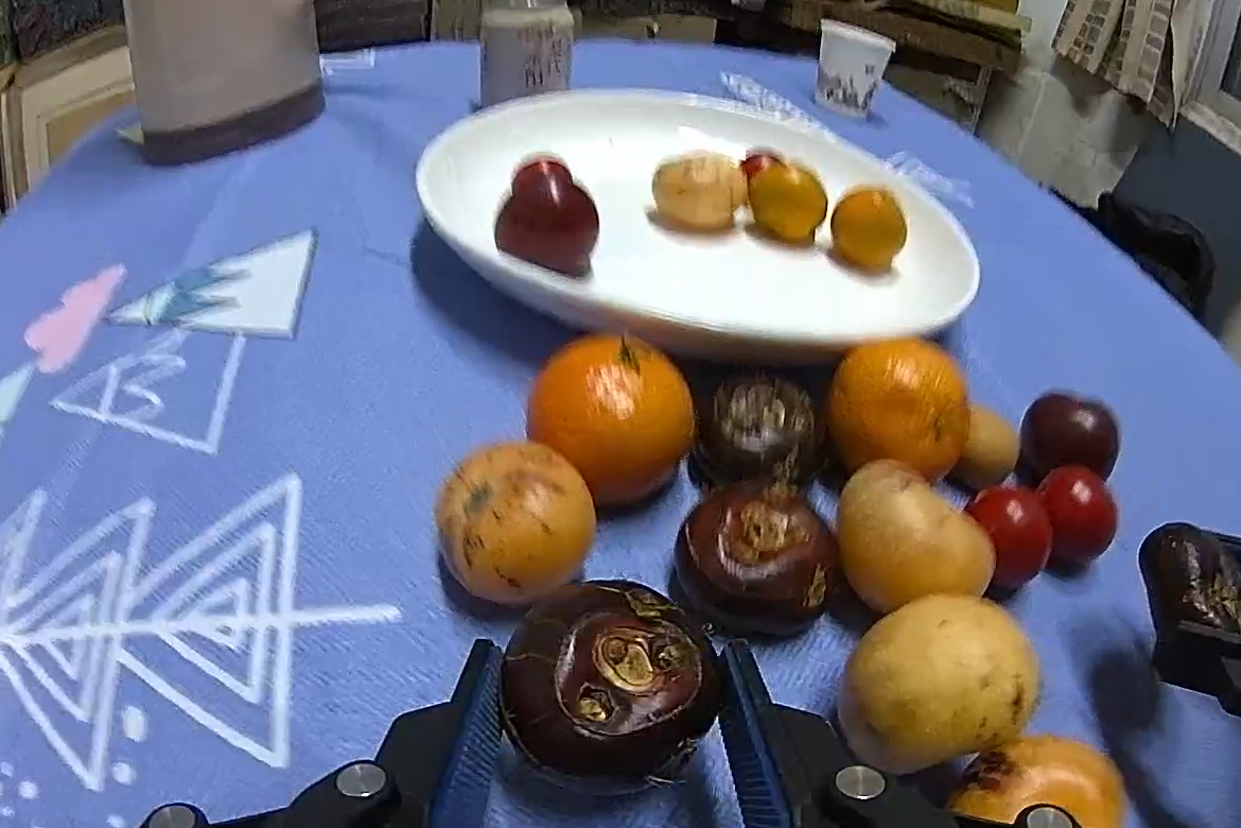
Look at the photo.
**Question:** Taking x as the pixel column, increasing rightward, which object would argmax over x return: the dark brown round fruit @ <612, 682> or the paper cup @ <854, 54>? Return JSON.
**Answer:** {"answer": "the paper cup"}

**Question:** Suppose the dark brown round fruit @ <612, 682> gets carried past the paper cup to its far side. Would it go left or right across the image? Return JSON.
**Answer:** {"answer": "right"}

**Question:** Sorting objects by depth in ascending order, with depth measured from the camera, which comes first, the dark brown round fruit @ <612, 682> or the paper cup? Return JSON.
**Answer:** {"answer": "the dark brown round fruit"}

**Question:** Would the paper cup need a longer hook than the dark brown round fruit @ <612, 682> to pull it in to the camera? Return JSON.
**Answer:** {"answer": "yes"}

